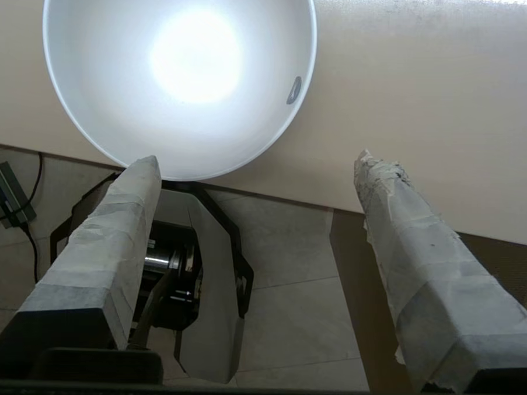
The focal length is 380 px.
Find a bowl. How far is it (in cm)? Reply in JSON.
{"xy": [180, 55], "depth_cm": 19.6}
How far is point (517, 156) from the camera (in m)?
0.21
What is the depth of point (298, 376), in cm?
138.7
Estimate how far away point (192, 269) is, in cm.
107.3
